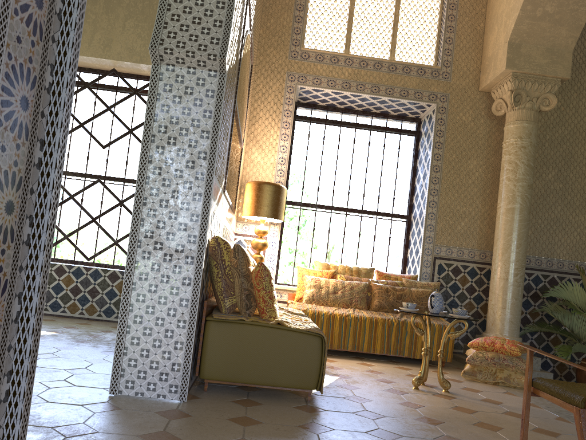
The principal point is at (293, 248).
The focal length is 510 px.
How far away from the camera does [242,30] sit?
6.24 m

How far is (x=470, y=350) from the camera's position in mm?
8213

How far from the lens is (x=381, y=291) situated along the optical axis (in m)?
9.12

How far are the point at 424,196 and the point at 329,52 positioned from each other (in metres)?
3.40

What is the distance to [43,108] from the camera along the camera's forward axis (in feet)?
4.09

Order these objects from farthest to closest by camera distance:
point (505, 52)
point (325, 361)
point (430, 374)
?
point (505, 52) → point (430, 374) → point (325, 361)

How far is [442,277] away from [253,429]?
6769 mm

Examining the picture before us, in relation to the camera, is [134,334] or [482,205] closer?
[134,334]

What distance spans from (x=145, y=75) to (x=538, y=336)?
9467 mm

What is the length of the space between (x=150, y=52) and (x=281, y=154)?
5350mm

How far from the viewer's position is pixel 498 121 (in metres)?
10.2

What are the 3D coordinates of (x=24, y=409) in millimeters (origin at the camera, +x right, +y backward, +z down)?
(-659, -1243, 396)

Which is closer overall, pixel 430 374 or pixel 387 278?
pixel 430 374

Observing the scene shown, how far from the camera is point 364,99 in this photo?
405 inches

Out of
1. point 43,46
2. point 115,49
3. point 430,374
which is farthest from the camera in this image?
point 115,49

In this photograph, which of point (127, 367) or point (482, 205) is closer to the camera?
point (127, 367)

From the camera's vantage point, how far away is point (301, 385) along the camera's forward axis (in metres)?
5.10

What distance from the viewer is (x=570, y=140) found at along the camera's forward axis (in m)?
10.3

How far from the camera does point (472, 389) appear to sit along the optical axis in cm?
692

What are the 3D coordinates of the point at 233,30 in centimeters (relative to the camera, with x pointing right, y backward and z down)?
(-61, -525, -226)

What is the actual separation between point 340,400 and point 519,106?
682cm

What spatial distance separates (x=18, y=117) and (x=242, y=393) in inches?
177

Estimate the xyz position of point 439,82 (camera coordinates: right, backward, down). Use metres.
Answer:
(2.92, -10.13, -3.31)
